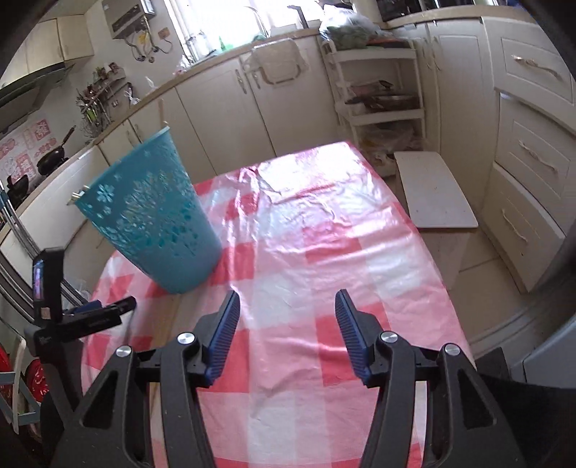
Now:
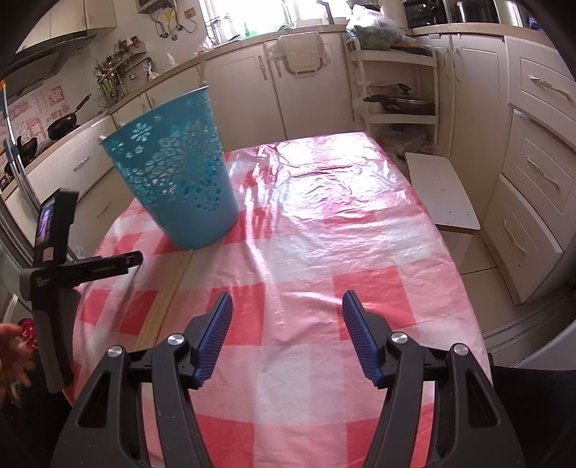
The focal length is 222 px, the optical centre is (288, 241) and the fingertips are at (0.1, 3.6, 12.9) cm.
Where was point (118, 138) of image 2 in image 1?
[87, 200]
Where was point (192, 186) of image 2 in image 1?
[166, 237]
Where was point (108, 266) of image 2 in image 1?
[103, 319]
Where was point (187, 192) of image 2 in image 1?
[162, 244]
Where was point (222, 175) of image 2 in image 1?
[197, 218]
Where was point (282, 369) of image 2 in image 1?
[269, 415]
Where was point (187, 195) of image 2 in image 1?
[163, 246]
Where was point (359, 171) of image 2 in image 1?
[341, 191]
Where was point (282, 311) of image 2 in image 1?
[266, 358]
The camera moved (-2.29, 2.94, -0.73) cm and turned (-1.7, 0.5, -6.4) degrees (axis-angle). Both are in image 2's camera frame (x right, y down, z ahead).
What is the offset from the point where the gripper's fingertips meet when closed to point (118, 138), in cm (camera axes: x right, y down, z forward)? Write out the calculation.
Match in image 1: (87, 200)
Lens distortion: too large to triangulate
Estimated depth: about 12.9 cm
Right of the camera: about -14.1 cm
Down from the camera: about -8.6 cm
Offset = (right, down, depth) - fingertips = (-14.1, -8.6, 12.9) - (0.1, 3.6, 12.9) = (-14.2, -12.2, 0.0) cm
Between the fingers? no
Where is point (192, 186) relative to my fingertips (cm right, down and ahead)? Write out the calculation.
Match in image 1: (166, 237)
Lens distortion: too large to triangulate
Estimated depth: about 19.1 cm
Right of the camera: about -9.1 cm
Down from the camera: about -5.2 cm
Offset = (right, down, depth) - fingertips = (-9.1, -5.2, 19.1) - (0.1, 3.6, 12.9) = (-9.2, -8.8, 6.2) cm
Between the fingers? no
